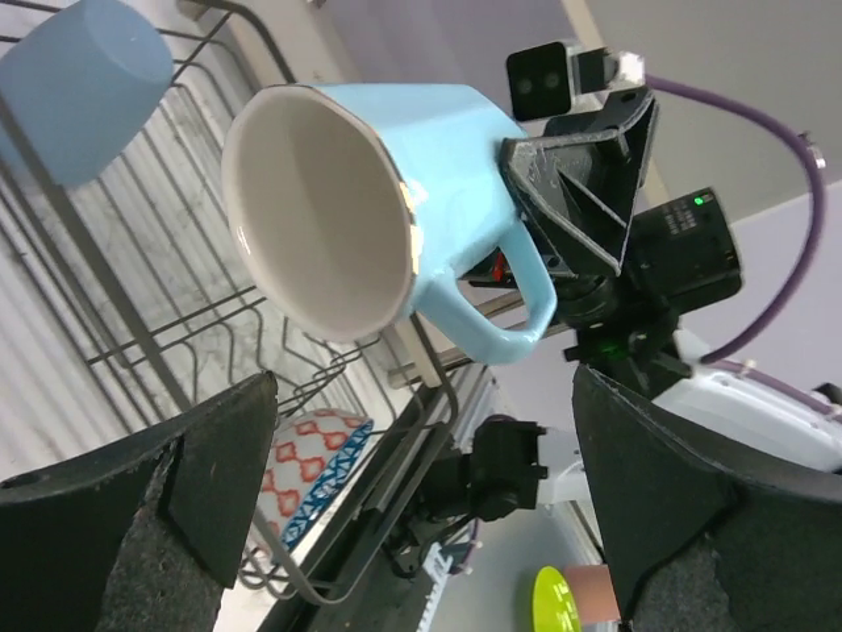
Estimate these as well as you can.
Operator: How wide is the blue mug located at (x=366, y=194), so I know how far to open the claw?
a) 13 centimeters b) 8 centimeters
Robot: b
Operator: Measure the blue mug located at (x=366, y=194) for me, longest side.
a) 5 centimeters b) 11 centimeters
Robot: b
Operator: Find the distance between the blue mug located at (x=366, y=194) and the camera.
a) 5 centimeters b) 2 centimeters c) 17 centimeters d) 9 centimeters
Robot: c
